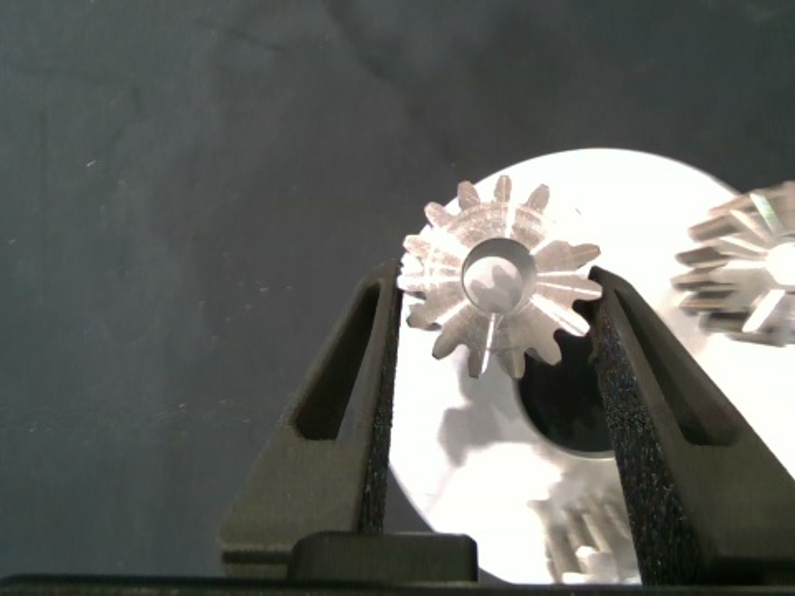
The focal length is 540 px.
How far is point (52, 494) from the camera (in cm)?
17.6
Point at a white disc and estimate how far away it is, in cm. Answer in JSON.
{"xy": [476, 464], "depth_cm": 16.7}
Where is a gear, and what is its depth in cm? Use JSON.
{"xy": [499, 283], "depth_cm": 10.8}
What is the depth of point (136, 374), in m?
0.175
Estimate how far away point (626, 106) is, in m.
0.173
